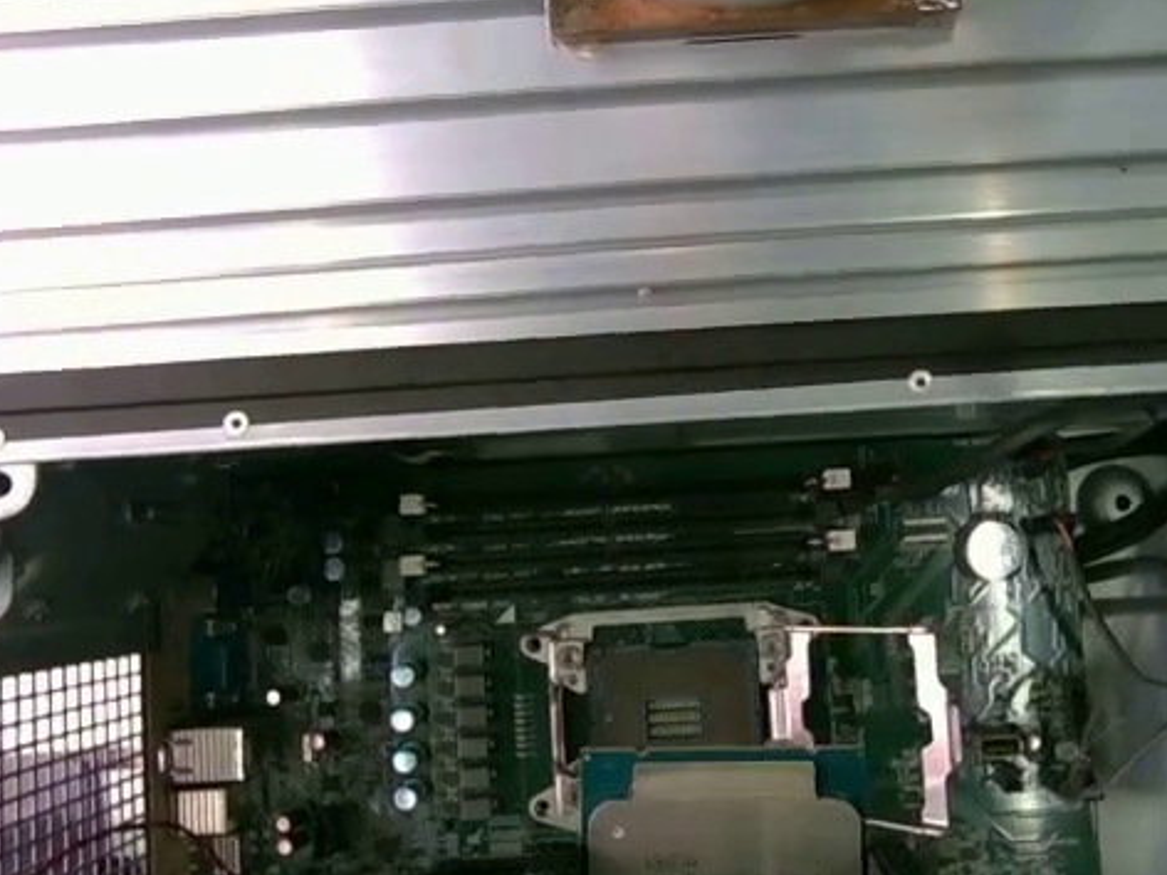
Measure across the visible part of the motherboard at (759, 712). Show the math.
Physical span ≈ 30.6 cm
Edge pixels: (178, 720), (1085, 708)
Apparent span = √((1085 - 178)² + (720 - 708)²) = 907 px
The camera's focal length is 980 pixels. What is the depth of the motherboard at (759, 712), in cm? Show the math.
Depth = focal length · physical span / apparent span = 980 · 30.6 / 907 = 33.1 cm
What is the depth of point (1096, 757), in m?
0.350
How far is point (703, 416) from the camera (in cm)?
19.5
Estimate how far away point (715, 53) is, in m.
0.380
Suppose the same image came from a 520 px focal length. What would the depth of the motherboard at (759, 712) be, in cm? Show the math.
Depth = focal length · physical span / apparent span = 520 · 30.6 / 907 = 17.5 cm
